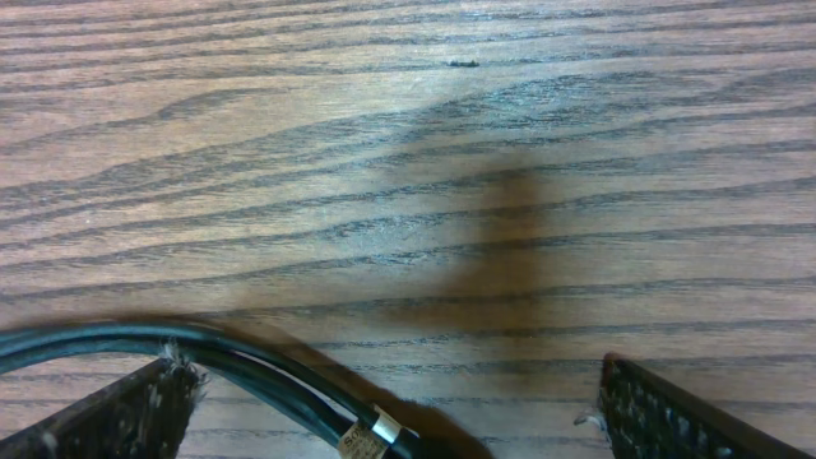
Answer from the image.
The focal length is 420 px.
Input: Gripper needs to face the white tag at 364,439. What's the shift across and up/down? Measure in mm. Count right and down as positive.
Output: -10, 18
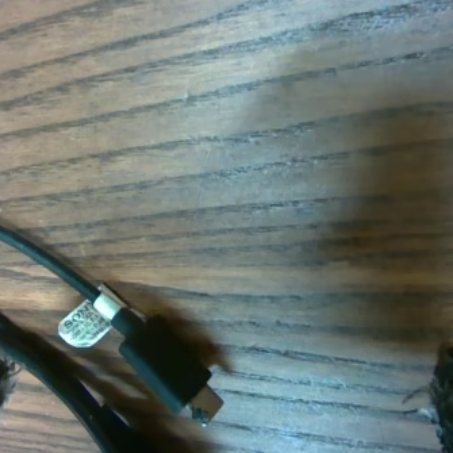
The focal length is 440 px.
Input: Gripper needs to face the small connector at 172,372. What's the shift across and up/down? Measure in mm. Use signs: + is right and down.
Output: -12, 8
